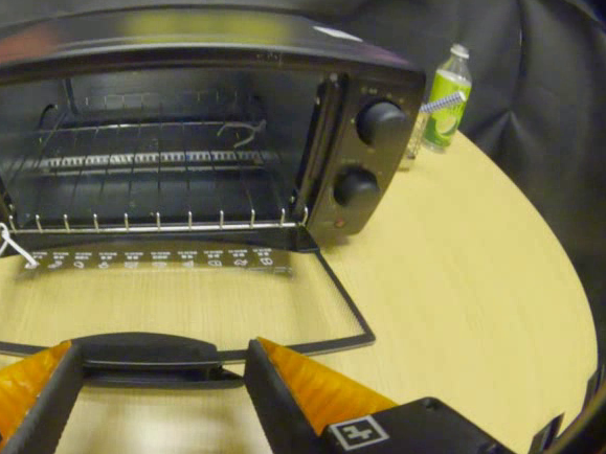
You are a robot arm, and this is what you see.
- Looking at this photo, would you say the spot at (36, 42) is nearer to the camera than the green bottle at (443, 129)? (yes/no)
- Yes.
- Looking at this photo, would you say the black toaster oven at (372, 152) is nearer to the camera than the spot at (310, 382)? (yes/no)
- No.
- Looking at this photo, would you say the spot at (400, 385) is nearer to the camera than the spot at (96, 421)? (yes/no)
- No.
